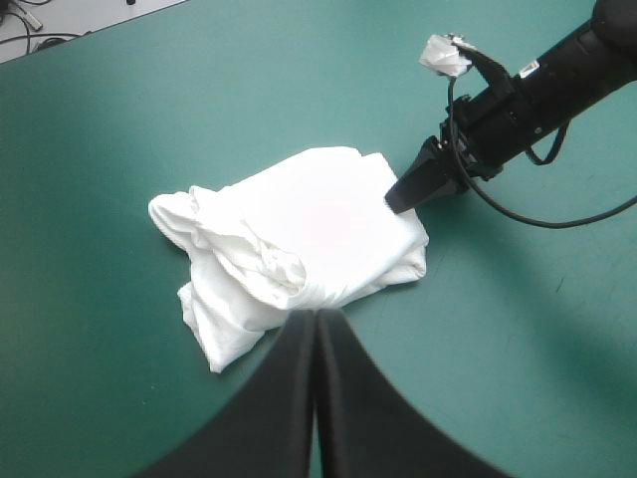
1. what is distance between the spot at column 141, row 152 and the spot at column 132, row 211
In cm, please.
about 7.0 cm
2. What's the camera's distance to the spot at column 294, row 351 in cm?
about 9.4 cm
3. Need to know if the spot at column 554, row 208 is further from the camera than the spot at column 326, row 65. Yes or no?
no
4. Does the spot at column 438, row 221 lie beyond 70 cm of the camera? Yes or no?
no
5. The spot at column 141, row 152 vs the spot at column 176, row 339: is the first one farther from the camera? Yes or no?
yes
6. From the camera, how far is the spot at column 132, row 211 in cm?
about 50.1 cm
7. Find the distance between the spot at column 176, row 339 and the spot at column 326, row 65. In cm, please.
about 34.9 cm
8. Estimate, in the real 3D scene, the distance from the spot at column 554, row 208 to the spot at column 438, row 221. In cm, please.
about 11.9 cm
